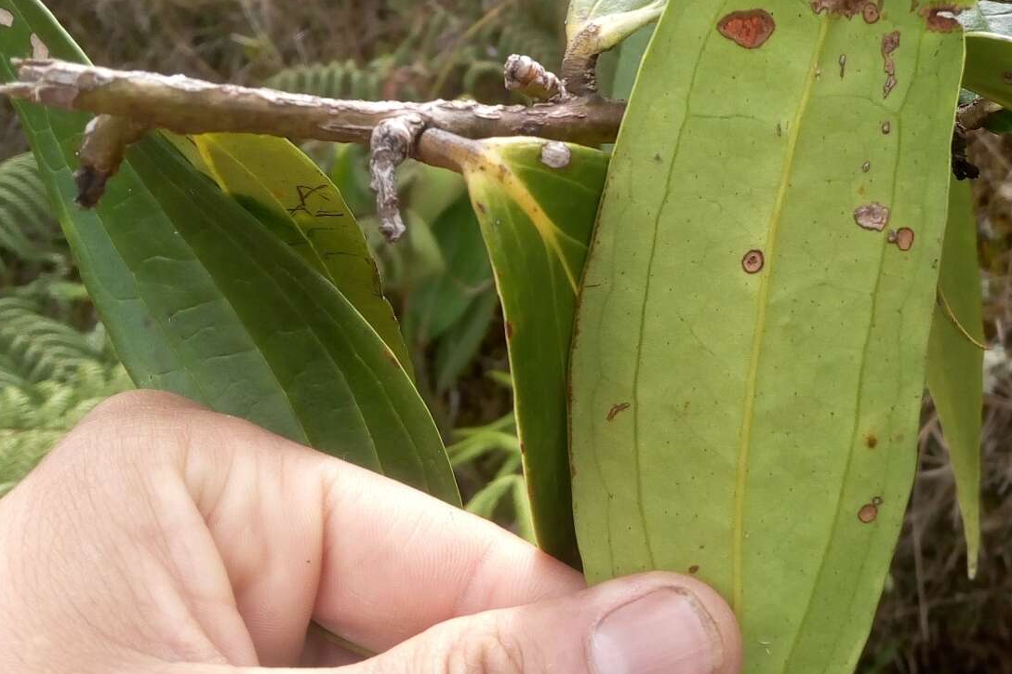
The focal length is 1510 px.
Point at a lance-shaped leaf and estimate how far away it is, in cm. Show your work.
Pixel: (540, 297)
Edges: (529, 141), (555, 556)
Size in pixels = √((555 − 529)² + (556 − 141)²) = 416 px
True size ≈ 5.3 cm
Depth = focal length × true size / size in pixels = 1510 × 5.3 / 416 = 19.2 cm
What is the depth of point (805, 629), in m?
0.198
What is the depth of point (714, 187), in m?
0.184
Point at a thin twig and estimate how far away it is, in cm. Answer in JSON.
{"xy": [297, 107], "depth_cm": 18.5}
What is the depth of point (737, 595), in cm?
19.9
